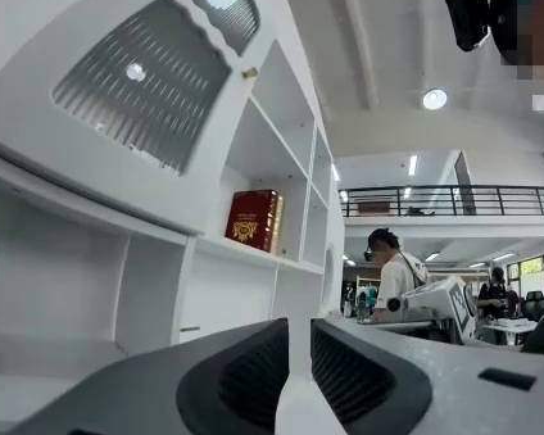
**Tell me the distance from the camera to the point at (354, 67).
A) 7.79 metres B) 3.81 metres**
B

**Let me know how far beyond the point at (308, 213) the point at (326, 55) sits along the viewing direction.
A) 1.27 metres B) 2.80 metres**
B

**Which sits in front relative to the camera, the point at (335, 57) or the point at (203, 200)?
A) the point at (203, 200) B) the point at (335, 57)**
A

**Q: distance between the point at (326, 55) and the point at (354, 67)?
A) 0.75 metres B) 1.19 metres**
A

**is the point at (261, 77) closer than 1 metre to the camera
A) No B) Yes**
B

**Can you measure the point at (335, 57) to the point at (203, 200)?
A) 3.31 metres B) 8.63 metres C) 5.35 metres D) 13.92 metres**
C

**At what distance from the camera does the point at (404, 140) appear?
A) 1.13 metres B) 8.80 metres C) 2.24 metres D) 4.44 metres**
D

